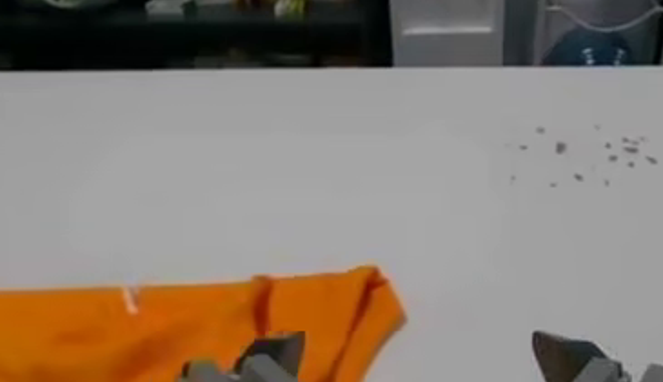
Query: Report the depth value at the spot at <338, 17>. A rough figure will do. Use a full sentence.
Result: Seen from the camera, the spot at <338, 17> lies at a depth of 1714 millimeters.
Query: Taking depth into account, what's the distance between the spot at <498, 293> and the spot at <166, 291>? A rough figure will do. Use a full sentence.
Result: Measured in 3D, the distance from the spot at <498, 293> to the spot at <166, 291> is 210 millimeters.
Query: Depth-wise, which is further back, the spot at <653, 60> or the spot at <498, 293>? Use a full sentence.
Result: Of the spot at <653, 60> and the spot at <498, 293>, the more remote from the camera is the spot at <653, 60>.
